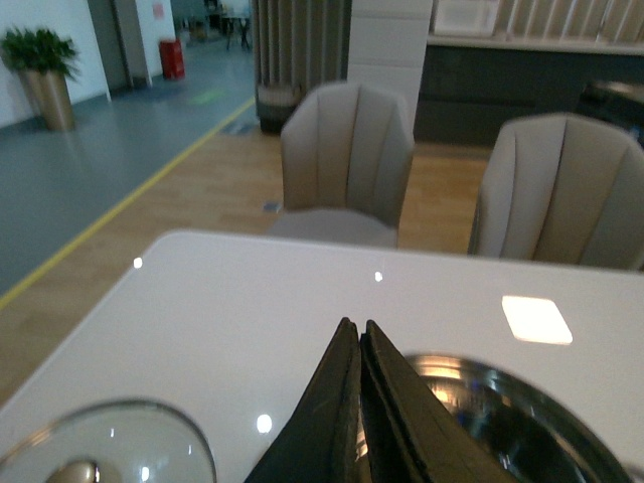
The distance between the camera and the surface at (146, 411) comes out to 474 millimeters.
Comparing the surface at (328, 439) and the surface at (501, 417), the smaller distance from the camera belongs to the surface at (328, 439).
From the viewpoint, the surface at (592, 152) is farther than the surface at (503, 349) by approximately 449 millimeters.
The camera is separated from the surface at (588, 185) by 1043 millimeters.
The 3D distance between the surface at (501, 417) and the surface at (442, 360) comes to 73 millimeters.
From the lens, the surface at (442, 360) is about 361 millimeters away.
